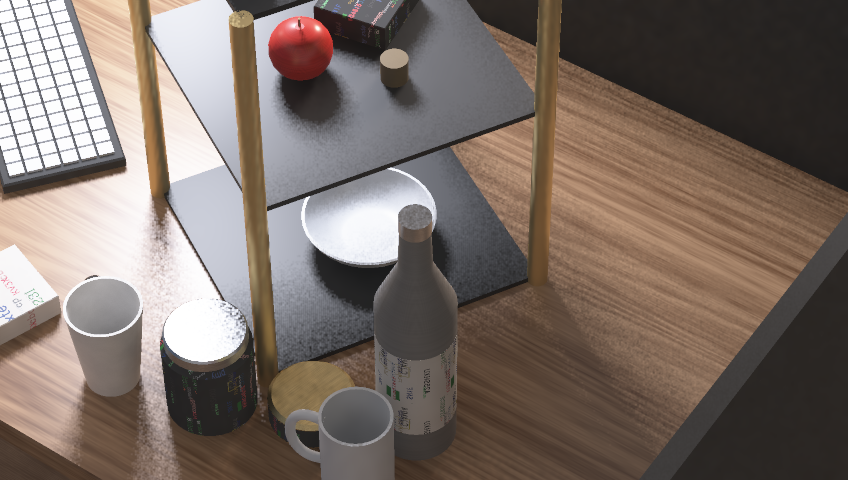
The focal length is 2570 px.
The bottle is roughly 0.07m across.
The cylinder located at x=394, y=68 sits 2.40m from the camera.
